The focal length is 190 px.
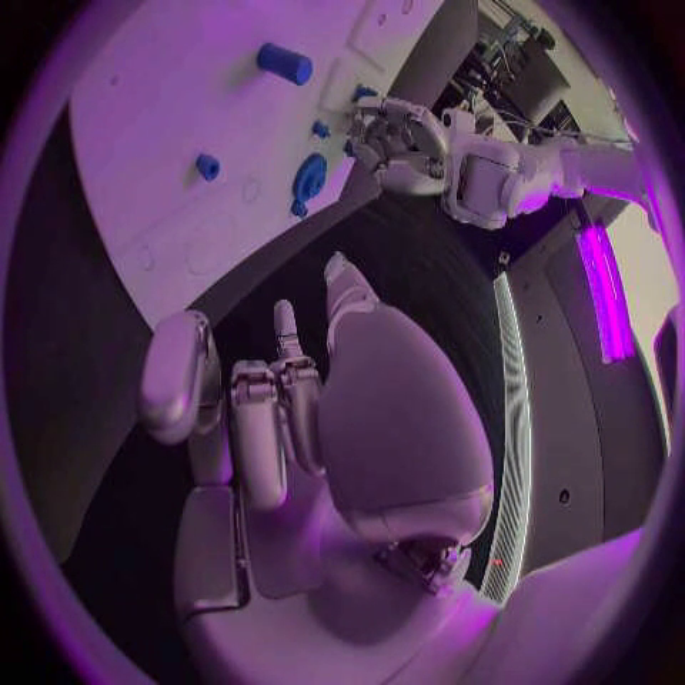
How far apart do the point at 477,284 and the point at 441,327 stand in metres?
1.089

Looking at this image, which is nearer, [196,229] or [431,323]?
[196,229]

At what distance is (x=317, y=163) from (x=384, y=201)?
1.550 m

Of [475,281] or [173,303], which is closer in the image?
[173,303]

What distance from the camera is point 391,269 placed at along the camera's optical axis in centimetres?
117.0

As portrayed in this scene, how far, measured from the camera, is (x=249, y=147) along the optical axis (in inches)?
4.75

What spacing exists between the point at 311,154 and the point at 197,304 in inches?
8.35

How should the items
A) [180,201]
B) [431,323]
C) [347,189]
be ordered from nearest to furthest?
1. [180,201]
2. [347,189]
3. [431,323]

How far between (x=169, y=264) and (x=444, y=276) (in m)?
1.746

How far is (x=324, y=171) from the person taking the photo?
231mm

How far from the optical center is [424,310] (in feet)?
3.833

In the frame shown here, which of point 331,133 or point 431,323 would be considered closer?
point 331,133

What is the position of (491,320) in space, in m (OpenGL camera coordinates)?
(1.612, 0.189, -1.616)

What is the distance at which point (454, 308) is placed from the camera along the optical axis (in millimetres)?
1339

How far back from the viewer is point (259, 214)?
0.201 meters

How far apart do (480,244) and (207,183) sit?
9.706 feet

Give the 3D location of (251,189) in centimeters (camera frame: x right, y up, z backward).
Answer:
(-8.8, 12.8, -16.3)

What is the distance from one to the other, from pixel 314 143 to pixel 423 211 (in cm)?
207.2

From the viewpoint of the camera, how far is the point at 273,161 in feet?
0.526

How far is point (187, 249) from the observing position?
0.136 metres

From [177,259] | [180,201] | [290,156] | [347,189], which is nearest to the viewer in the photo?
[180,201]

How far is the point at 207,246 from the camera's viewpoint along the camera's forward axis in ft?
0.521

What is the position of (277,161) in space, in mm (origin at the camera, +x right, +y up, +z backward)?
(-64, 156, -165)
